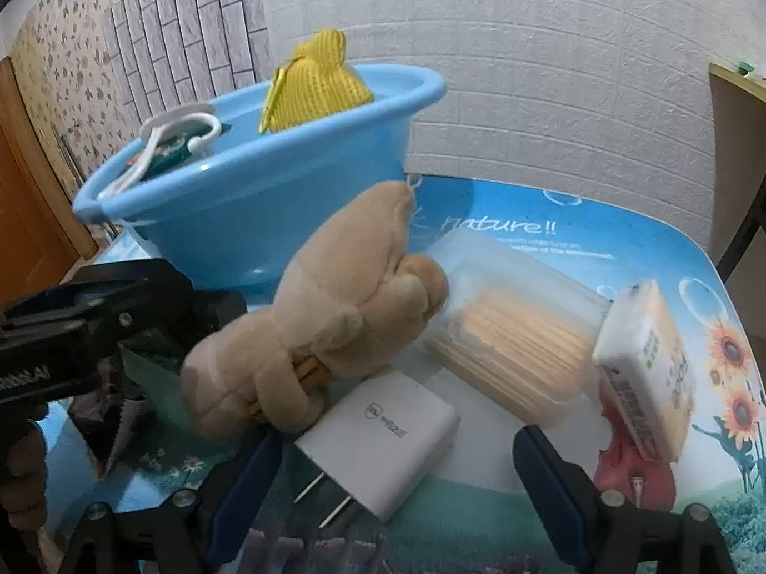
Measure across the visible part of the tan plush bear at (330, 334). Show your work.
Real size ≈ 4.2 cm
Endpoints: (280, 282), (369, 374)
Size in the image = √((369 - 280)² + (374 - 282)²) = 128 px
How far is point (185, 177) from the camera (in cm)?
9.2
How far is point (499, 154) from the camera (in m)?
0.611
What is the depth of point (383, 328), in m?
0.098
